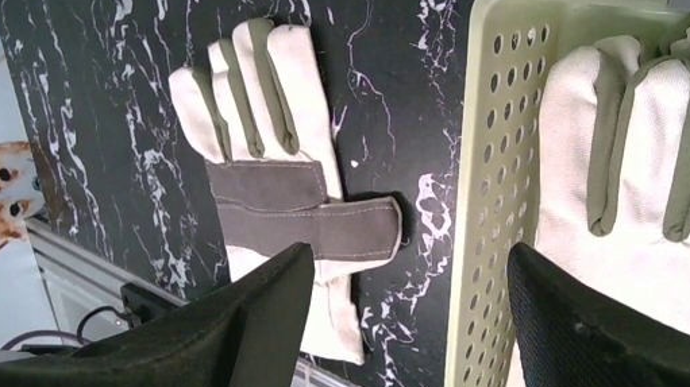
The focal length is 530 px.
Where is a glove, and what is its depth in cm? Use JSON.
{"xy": [251, 112], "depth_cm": 37.5}
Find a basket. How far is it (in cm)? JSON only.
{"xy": [534, 11], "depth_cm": 21.4}
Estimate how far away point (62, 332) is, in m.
0.701
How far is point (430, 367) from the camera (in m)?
0.381
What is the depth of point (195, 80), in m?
0.389
